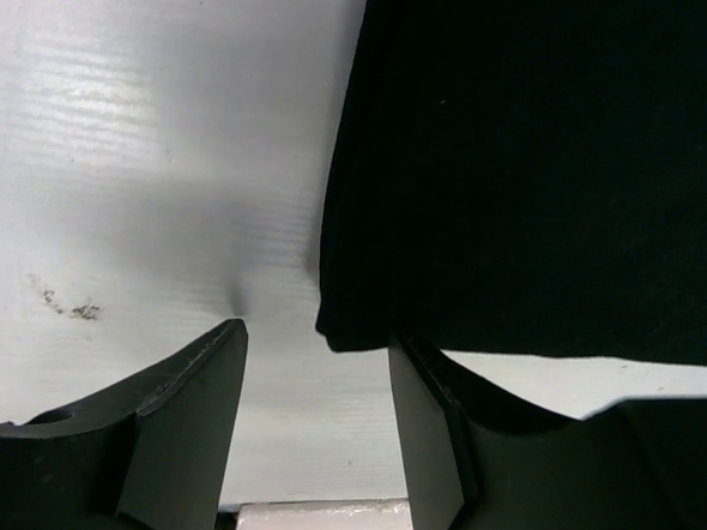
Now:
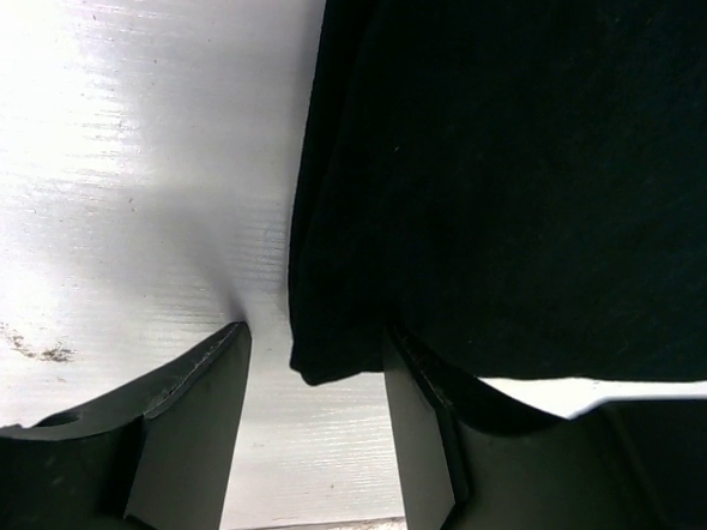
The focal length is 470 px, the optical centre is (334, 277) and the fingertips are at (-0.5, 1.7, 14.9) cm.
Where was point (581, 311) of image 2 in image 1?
[615, 288]
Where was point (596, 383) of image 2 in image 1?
[626, 363]
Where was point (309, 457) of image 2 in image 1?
[327, 432]
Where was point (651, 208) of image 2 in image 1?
[696, 179]
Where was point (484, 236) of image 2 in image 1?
[522, 205]
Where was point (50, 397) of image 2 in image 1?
[76, 356]
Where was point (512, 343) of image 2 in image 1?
[544, 319]
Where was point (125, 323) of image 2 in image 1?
[153, 282]
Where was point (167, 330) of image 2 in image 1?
[194, 292]
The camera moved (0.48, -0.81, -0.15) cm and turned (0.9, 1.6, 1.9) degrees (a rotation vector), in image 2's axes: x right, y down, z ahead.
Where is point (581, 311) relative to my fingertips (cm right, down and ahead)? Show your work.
In image 1: (615, 288)
Lens distortion: small
Corrected for the turn = (615, 288) rotated by (-0.9, -1.6, -1.9) degrees = (598, 286)
Parallax in y = 286 - 311 = -25 px
Pixels from centre = 286 - 277 = 9 px
Depth = (focal length * move down - pixels from centre * move ahead) / parallax = (470 * (-0.81) - 9 * (-0.15)) / (-25) = (-380.7 - (-1.35)) / (-25) = -379.35 / (-25) = 15.2 cm
Right of the camera = (x - centre x) * depth / focal length = (581 - 334) * 15.2 / 470 = 8.0 cm
Down from the camera = (y - centre y) * depth / focal length = (311 - 277) * 15.2 / 470 = 1.1 cm
Offset = (right, down, depth) - fingertips = (8.0, 1.1, 15.2) - (-0.5, 1.7, 14.9) = (8.5, -0.6, 0.3) cm
Would the fingertips close on that exact spot? no
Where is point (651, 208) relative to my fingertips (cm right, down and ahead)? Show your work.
In image 1: (696, 179)
Lens distortion: small
Corrected for the turn = (696, 179) rotated by (-0.9, -1.6, -1.9) degrees = (671, 177)
Parallax in y = 177 - 208 = -31 px
Pixels from centre = 177 - 277 = -100 px
Depth = (focal length * move down - pixels from centre * move ahead) / parallax = (470 * (-0.81) - (-100) * (-0.15)) / (-31) = (-380.7 - 15) / (-31) = -395.7 / (-31) = 12.8 cm
Right of the camera ≈ 8.8 cm
Down from the camera ≈ -1.9 cm
Offset = (right, down, depth) - fingertips = (8.8, -1.9, 12.8) - (-0.5, 1.7, 14.9) = (9.3, -3.6, -2.1) cm
Would the fingertips close on that exact spot? no
